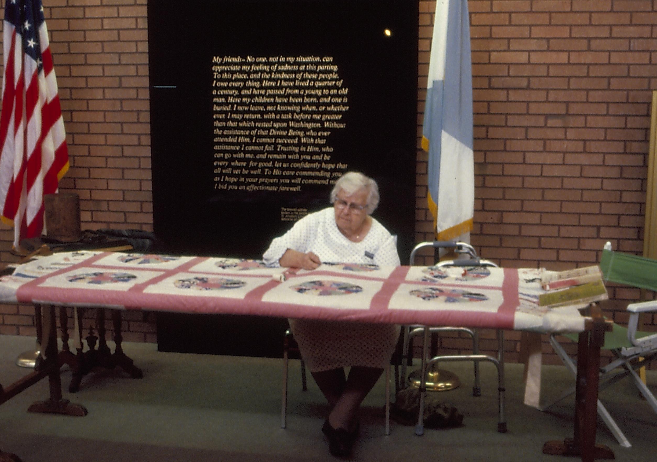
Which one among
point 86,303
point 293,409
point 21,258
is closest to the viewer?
point 86,303

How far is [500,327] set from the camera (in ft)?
7.91

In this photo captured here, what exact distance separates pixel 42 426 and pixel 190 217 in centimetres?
161

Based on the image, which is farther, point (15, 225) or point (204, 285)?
point (15, 225)

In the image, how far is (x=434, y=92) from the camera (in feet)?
12.9

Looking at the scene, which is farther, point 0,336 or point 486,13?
point 0,336

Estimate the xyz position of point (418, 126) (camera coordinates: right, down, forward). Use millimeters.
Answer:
(568, -664, 4277)

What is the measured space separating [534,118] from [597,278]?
69.4 inches

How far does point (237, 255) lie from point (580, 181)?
2.23 m

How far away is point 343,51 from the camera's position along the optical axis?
4.16 m

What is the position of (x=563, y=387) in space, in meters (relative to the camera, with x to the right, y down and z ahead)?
(1.39, 0.93, 3.99)

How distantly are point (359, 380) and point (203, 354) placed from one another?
67.8 inches

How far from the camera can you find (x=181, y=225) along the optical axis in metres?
4.47

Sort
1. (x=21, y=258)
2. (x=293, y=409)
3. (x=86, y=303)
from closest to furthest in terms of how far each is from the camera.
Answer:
(x=86, y=303), (x=293, y=409), (x=21, y=258)

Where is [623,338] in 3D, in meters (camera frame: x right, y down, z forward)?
(1.52, 0.55, 3.47)

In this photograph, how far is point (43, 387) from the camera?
12.7 feet

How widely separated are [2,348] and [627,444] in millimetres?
3977

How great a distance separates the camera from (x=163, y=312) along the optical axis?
461 cm

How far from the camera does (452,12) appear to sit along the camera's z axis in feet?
12.5

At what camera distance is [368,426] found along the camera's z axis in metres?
3.41

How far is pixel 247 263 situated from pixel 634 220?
248cm

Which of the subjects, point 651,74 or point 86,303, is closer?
point 86,303

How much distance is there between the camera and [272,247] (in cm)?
337
